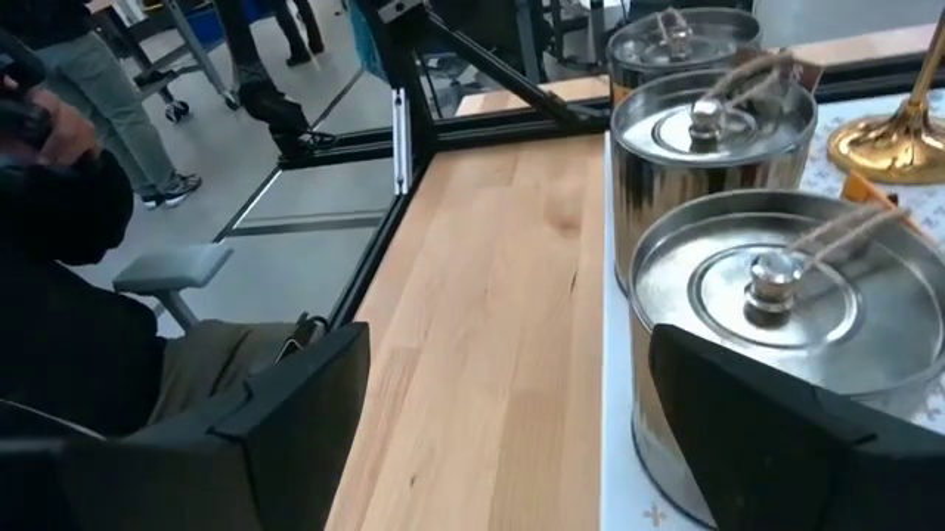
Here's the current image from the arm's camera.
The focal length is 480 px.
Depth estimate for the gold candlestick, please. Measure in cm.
26.6
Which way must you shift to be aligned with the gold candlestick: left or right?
right
